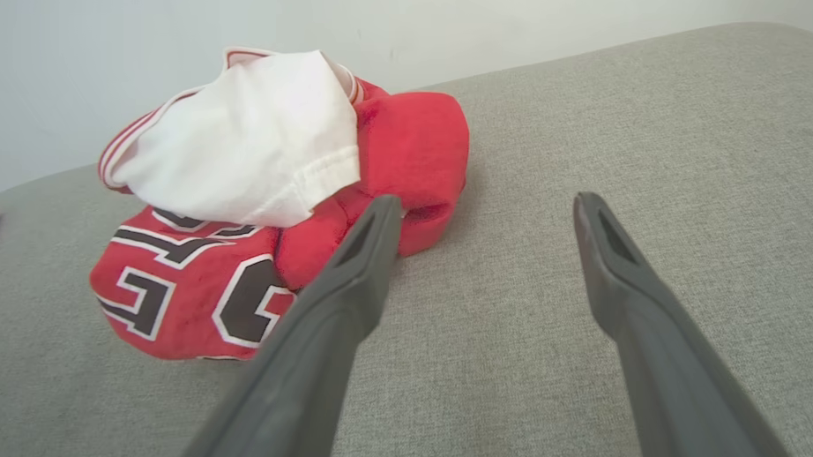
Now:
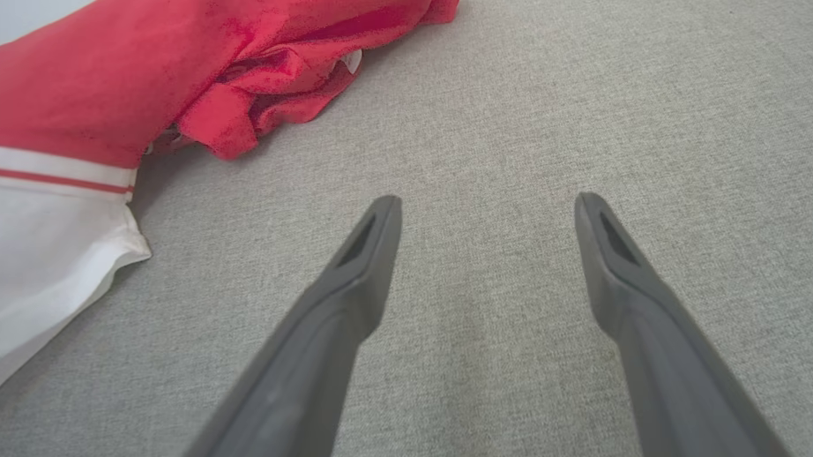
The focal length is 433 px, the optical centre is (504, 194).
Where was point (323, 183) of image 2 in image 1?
hidden
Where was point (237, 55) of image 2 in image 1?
moved
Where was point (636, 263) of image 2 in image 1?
on the gripper
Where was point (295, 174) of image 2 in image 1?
hidden
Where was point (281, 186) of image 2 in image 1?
hidden
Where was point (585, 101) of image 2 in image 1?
hidden
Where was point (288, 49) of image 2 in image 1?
moved
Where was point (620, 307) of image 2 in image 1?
on the gripper
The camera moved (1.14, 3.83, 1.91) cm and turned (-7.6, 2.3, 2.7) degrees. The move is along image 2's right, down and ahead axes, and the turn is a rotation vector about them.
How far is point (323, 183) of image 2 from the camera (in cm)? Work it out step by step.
Match in image 1: hidden, so can't triangulate
Depth ≈ 22.7 cm
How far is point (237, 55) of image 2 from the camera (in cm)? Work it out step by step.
Match in image 1: it moved, so can't triangulate
Depth ≈ 23.5 cm
